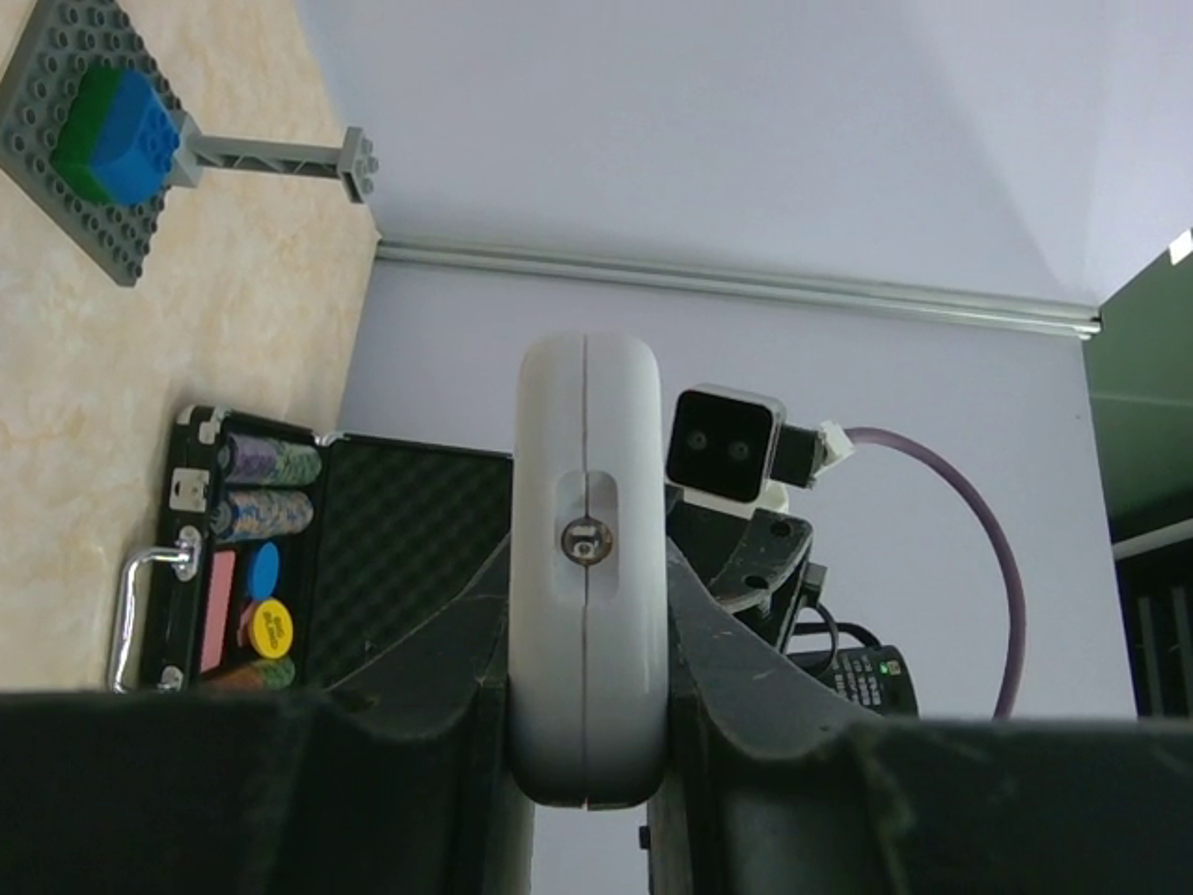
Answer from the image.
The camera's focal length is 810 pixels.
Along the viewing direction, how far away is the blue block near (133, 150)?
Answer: About 16 in
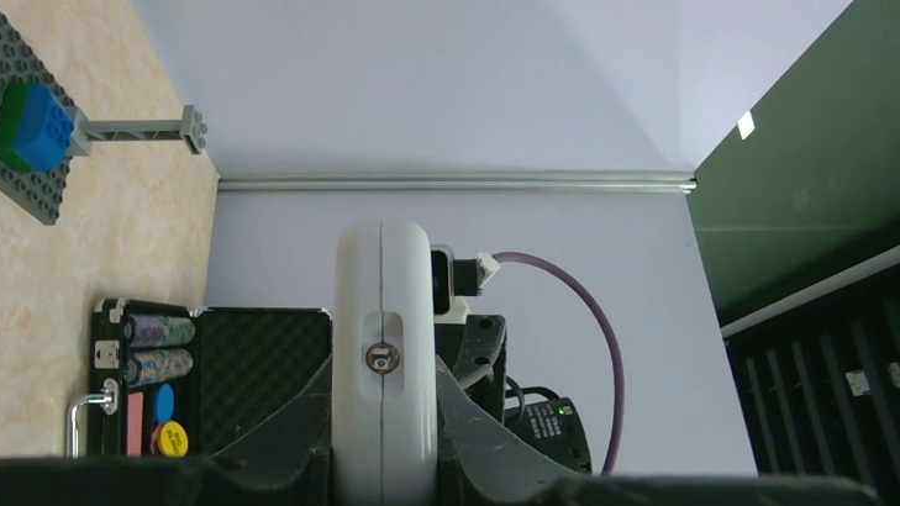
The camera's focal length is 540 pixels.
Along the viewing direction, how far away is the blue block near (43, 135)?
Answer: About 16 in
